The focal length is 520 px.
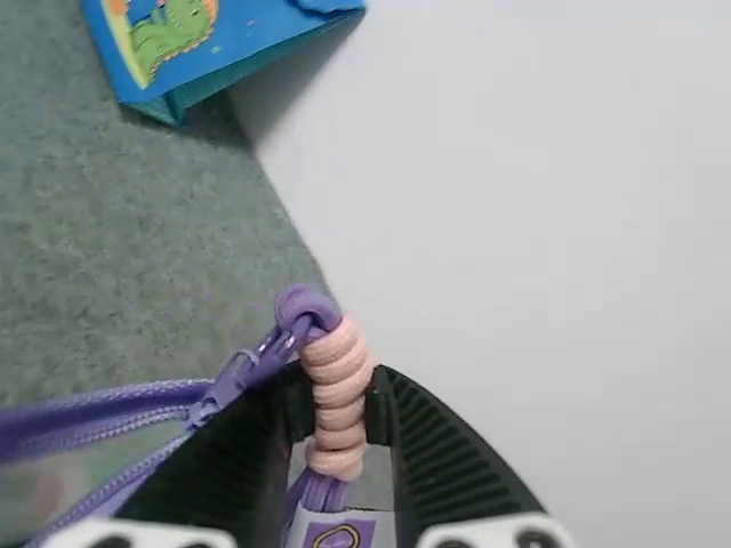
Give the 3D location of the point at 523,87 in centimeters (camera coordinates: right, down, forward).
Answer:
(13.5, -14.8, 42.5)

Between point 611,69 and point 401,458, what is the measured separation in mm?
390

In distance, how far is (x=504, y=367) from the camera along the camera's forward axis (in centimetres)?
46.1

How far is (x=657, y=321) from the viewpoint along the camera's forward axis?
386mm

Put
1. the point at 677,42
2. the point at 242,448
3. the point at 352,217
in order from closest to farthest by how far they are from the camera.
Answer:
the point at 242,448 < the point at 677,42 < the point at 352,217

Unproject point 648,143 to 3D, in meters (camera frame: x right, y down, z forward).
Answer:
(0.209, -0.090, 0.376)

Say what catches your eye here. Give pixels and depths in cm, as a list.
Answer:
- pink coil (324,354): 12.5 cm

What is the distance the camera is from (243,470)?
0.311 ft

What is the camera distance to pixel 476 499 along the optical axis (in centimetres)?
8.5

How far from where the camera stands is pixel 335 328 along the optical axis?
12.8 centimetres

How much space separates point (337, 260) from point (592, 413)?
27.3 centimetres

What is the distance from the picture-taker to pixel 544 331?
0.436 m

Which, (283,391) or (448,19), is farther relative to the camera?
(448,19)

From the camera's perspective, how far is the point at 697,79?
0.355 meters

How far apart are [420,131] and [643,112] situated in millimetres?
177

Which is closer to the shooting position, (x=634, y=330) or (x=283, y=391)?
(x=283, y=391)

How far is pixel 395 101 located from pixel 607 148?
18.6 centimetres

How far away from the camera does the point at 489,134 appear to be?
17.41 inches
